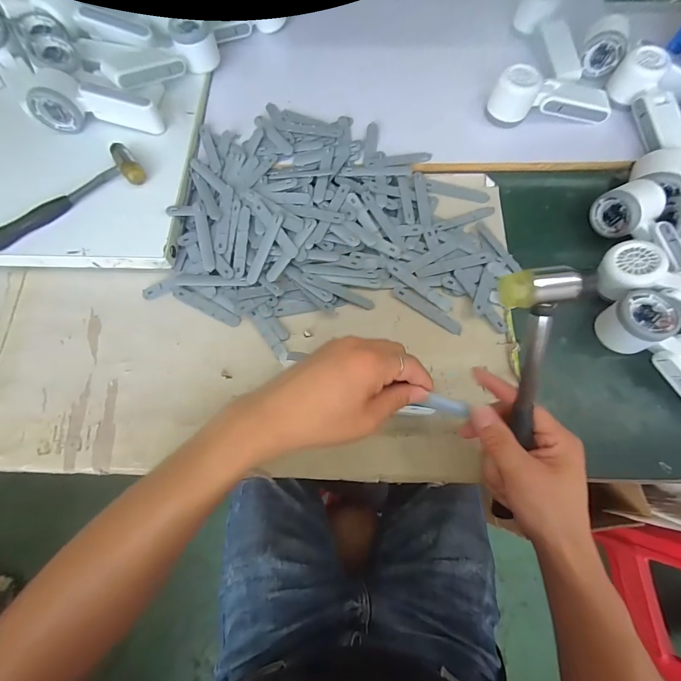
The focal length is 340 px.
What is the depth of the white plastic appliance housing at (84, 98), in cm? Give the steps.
Edge pixels: (25, 93), (165, 128)
True size: about 19.8 cm
Size in the image = sqrt((165 - 25)^2 + (128 - 93)^2) = 144 px
Distance from the camera = focal length * true size / size in the image = 340 * 19.8 / 144 = 46.8 cm
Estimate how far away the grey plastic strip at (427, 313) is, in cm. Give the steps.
Edge pixels: (394, 288), (461, 332)
True size: about 10.1 cm
Size in the image = sqrt((461 - 394)^2 + (332 - 288)^2) = 80 px
Distance from the camera = focal length * true size / size in the image = 340 * 10.1 / 80 = 42.9 cm
